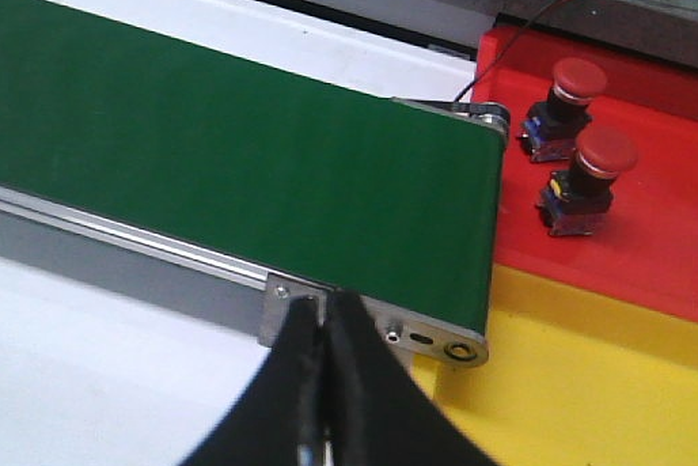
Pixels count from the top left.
Swinging the camera left or right: which one points it more at the green conveyor belt at pixel (236, 156)?

Left

Hauling the red button at pixel (609, 152) over to the green conveyor belt at pixel (236, 156), which side of the red button at pixel (609, 152) is the leading side, left or right?

Left

